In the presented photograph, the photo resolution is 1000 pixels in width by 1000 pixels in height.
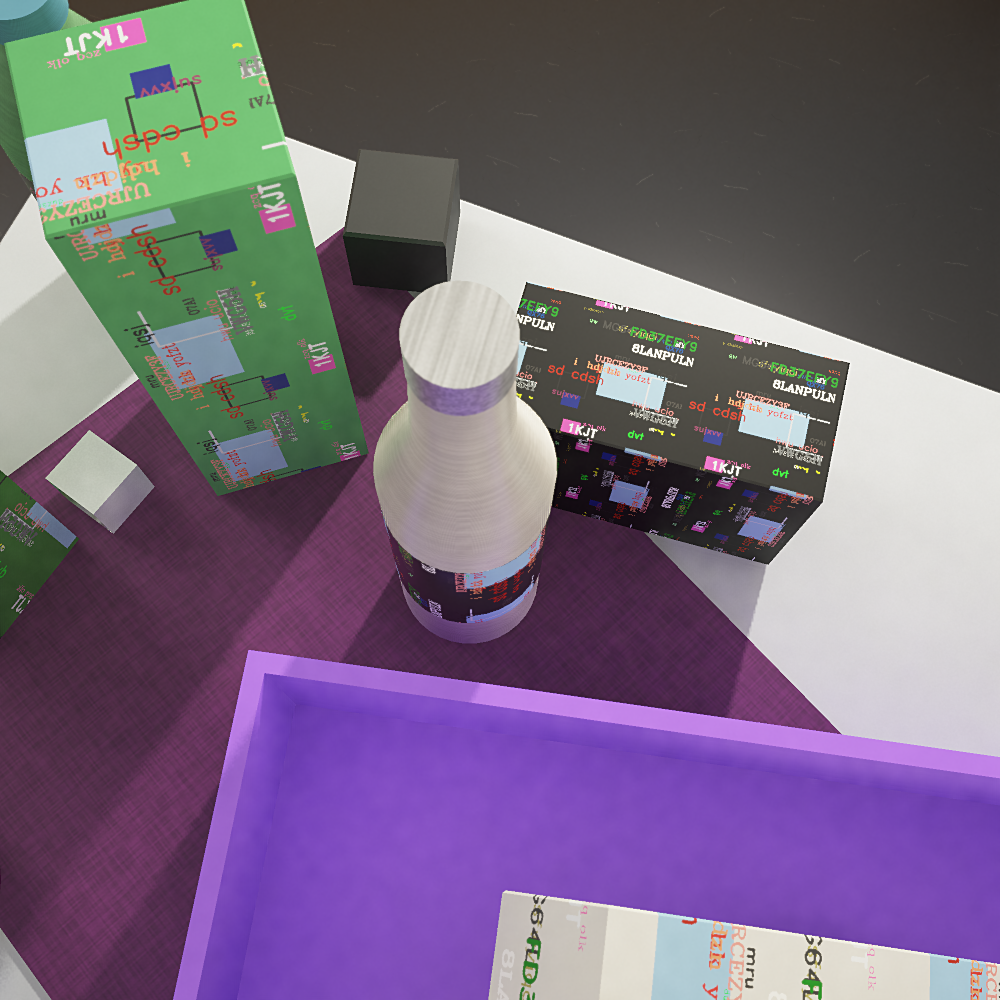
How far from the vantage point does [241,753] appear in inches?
15.83

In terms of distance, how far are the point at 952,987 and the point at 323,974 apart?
0.23 m

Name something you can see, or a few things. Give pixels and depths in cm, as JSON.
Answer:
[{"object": "cube", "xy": [100, 481], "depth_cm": 48.5}]

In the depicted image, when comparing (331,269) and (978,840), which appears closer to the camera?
(978,840)

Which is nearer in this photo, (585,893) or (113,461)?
(585,893)

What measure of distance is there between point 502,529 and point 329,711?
163mm

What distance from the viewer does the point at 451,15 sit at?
1431 millimetres

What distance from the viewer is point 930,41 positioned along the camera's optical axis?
142.8 cm

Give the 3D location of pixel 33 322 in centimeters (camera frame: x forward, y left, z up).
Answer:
(54.2, 22.2, 8.5)

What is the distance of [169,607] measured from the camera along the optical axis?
49.5 cm

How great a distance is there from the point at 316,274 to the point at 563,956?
0.22 metres

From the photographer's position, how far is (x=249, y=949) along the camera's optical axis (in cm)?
44.8

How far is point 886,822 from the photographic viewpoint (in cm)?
46.7

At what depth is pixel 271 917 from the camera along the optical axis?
0.45 metres

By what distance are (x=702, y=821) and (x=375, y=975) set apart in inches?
5.67

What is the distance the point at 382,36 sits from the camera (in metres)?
1.42

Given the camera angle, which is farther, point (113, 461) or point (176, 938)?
point (113, 461)

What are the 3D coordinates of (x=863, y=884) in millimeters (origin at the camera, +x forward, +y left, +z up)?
(459, -147, -155)
